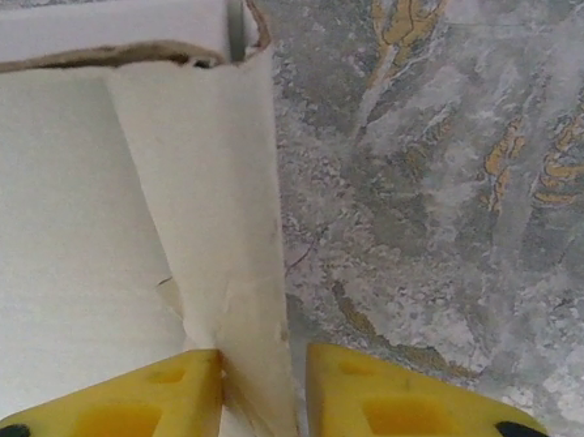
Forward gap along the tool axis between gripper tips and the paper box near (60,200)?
about 4.1 cm
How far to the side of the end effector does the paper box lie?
4.9 cm to the left
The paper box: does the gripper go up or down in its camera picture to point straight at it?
up
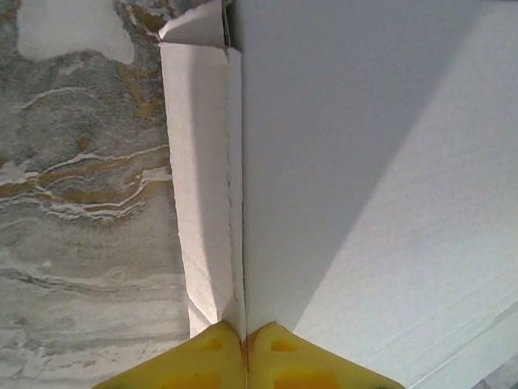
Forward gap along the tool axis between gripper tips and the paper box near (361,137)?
about 1.8 cm
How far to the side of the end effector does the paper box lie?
2.6 cm to the right
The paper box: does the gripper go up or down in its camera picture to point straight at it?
up
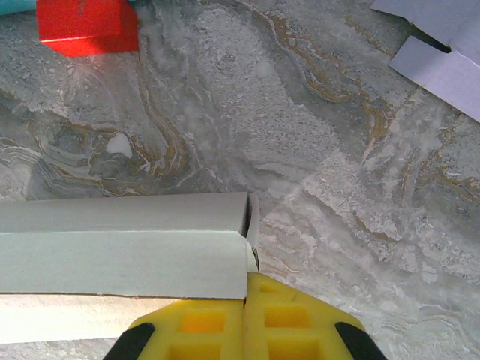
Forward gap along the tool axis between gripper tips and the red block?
about 15.6 cm
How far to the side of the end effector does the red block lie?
11.3 cm to the left
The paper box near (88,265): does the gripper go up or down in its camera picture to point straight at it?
up
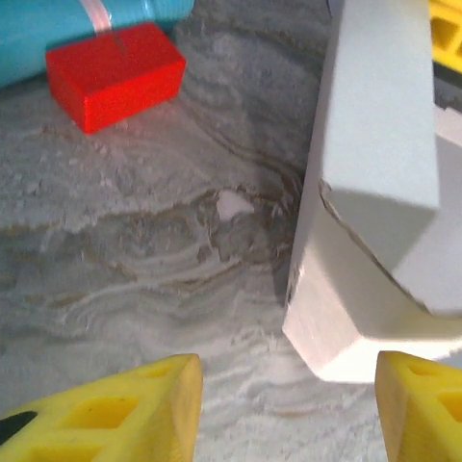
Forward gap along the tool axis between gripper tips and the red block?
about 12.2 cm
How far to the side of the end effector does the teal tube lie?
12.0 cm to the left
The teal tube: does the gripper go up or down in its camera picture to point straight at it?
up
